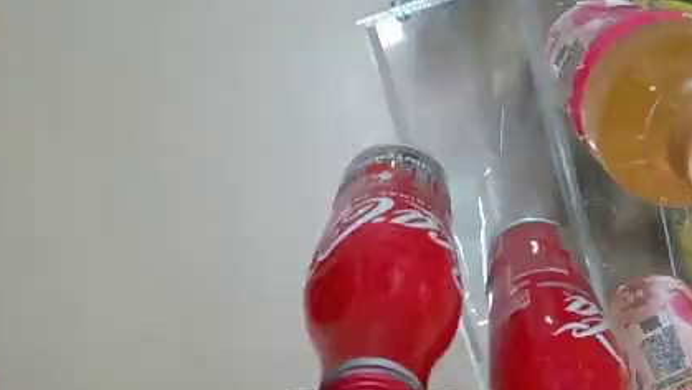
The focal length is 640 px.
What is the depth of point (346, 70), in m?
0.474
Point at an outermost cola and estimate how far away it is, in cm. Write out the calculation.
Position in the image: (377, 293)
Edges: (308, 329), (456, 329)
Apparent size = 456 - 308 = 148 px
True size ≈ 4.3 cm
Depth = focal length · true size / apparent size = 640 · 4.3 / 148 = 18.6 cm
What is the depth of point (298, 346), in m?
0.566
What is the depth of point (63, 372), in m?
0.599
